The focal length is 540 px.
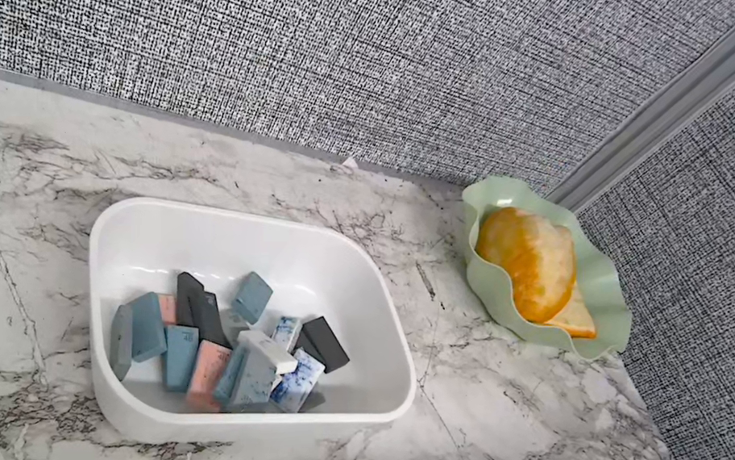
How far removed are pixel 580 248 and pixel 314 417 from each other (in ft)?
1.59

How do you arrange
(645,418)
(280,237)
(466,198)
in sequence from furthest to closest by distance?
(645,418) → (466,198) → (280,237)

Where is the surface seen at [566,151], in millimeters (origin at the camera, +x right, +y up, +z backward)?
(255, 91, -862)

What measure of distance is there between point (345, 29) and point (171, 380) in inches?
15.20

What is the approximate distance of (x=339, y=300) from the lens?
0.48 metres

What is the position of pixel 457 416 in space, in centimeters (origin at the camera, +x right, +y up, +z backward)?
(7.8, -16.1, -51.2)

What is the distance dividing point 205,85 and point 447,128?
31.3 cm

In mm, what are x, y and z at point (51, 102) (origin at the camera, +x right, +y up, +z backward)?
(-277, 109, -448)

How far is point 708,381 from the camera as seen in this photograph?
74.6 centimetres

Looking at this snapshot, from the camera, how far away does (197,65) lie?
0.55 meters

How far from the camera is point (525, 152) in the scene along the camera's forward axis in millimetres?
833

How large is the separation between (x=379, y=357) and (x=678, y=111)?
57.7 cm

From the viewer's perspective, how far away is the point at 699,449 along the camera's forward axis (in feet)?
2.40

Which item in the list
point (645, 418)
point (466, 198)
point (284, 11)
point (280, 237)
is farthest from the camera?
point (645, 418)

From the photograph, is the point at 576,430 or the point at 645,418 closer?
the point at 576,430

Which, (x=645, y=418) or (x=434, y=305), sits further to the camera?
(x=645, y=418)

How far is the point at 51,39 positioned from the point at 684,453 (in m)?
0.83

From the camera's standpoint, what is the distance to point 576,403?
0.63m

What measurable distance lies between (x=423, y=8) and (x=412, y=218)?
0.656ft

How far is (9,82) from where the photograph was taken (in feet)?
1.42

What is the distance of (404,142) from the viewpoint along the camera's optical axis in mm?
728

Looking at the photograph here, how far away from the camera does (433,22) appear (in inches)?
24.72

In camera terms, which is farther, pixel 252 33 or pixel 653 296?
pixel 653 296
